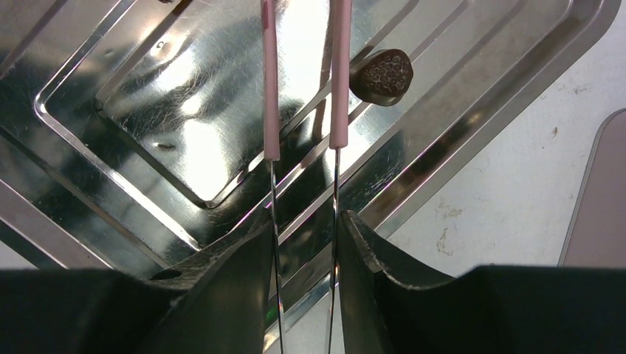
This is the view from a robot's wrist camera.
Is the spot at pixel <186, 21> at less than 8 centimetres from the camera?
No.
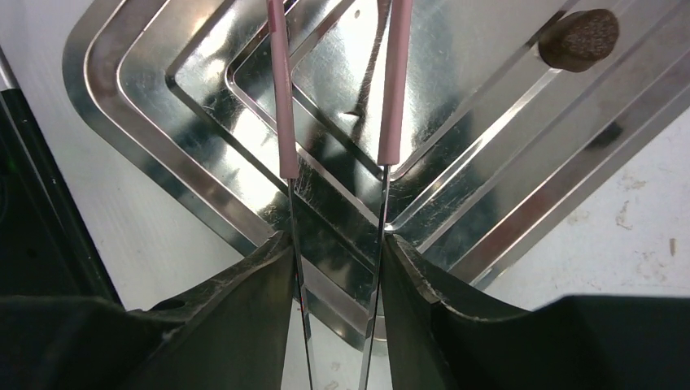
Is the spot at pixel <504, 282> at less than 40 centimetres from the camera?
Yes.
